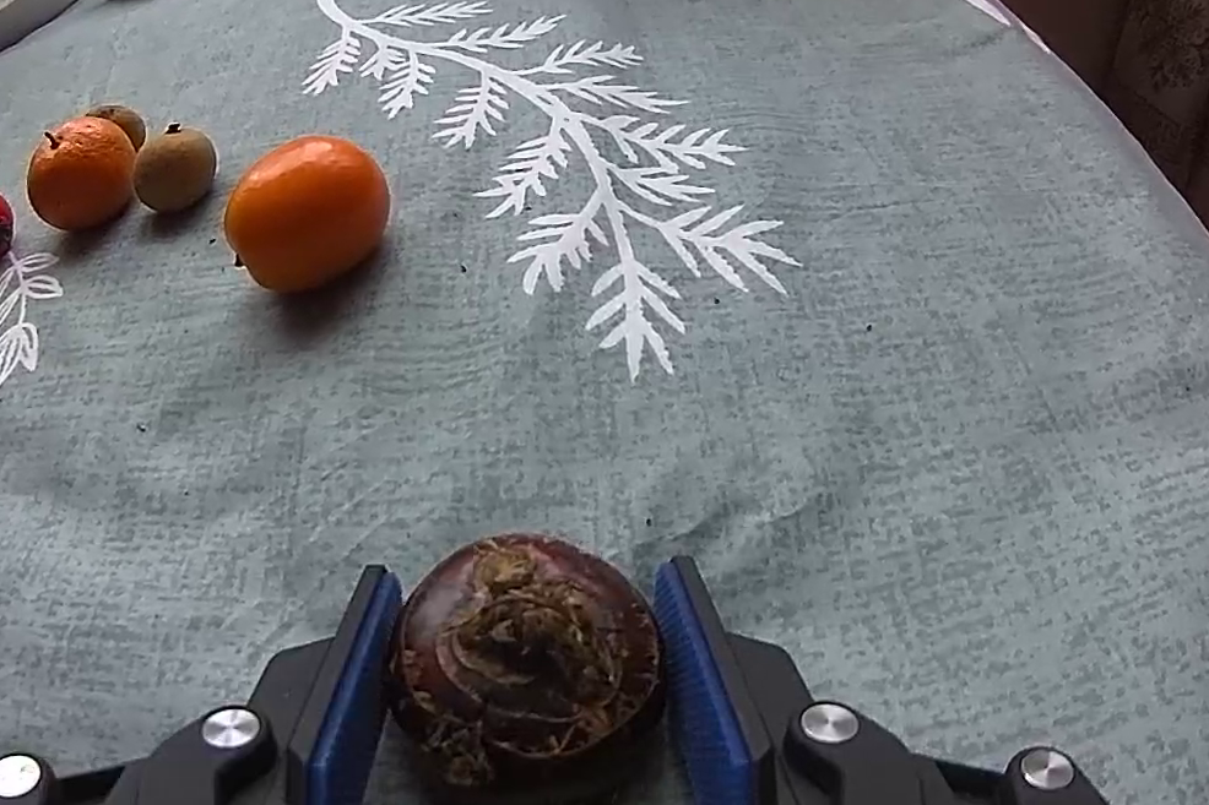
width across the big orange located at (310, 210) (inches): 1.6
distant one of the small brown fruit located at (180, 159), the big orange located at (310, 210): small brown fruit
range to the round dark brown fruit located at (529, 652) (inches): 3.9
